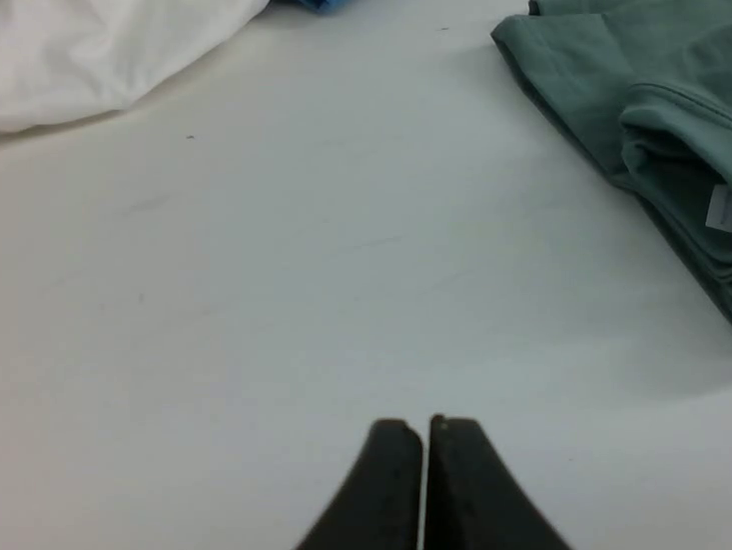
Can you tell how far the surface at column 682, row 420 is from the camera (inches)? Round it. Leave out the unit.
10
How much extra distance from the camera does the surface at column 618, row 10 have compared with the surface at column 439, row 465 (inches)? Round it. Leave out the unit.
13
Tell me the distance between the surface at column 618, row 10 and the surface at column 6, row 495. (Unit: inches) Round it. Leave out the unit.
13
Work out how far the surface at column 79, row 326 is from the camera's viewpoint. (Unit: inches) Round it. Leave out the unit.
13
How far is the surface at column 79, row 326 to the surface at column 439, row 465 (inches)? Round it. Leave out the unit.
10
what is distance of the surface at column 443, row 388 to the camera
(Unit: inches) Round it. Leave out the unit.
11
